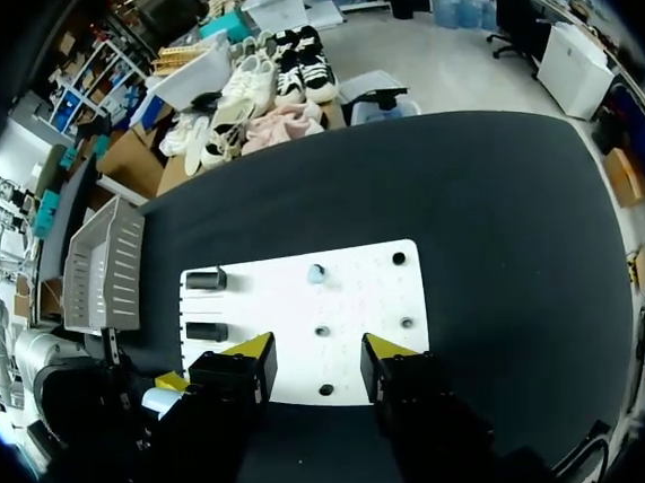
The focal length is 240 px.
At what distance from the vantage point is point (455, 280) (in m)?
0.208

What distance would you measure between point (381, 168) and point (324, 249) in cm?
11.6

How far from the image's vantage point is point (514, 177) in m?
0.216

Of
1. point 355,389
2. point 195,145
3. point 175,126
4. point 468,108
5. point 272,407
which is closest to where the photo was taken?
point 355,389

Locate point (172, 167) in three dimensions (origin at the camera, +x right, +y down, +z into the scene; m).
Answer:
(-0.591, -0.296, 0.775)

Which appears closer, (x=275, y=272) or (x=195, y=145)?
(x=275, y=272)

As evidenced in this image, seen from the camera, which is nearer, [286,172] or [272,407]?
[272,407]

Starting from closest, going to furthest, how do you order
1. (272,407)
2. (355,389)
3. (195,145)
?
(355,389)
(272,407)
(195,145)

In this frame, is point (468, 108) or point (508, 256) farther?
point (468, 108)

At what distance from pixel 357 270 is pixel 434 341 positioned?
10.5 centimetres

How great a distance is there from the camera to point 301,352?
0.220 m

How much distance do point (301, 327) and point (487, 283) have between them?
7.72 inches

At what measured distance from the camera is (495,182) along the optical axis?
222 millimetres

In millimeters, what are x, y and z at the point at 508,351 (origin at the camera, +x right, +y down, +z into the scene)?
(192, 111, 169)

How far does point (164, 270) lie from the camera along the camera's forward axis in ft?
1.033

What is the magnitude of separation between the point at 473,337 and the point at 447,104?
58.19 inches

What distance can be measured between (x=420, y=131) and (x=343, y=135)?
0.335 ft

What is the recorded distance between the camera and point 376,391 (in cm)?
7.8

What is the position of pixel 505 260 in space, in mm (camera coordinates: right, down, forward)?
(193, 19, 197)

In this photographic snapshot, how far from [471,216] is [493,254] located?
4.8cm

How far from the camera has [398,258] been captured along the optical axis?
0.218m

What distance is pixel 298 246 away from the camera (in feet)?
0.862

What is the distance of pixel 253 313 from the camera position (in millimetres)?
246
